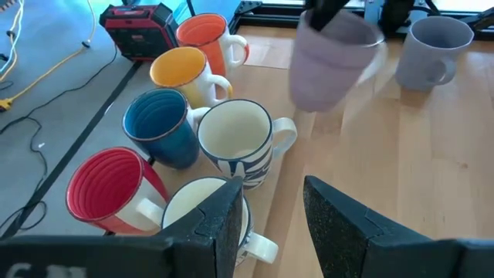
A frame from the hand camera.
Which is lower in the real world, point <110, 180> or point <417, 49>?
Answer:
Point <417, 49>
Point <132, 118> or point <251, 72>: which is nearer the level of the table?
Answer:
Point <251, 72>
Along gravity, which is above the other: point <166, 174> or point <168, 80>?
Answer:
Point <168, 80>
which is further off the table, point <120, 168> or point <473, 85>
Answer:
Point <120, 168>
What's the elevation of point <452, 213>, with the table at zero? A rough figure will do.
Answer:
0 cm
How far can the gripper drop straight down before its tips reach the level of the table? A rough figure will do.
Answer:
27 cm
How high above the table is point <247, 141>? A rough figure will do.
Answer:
14 cm
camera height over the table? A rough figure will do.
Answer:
38 cm
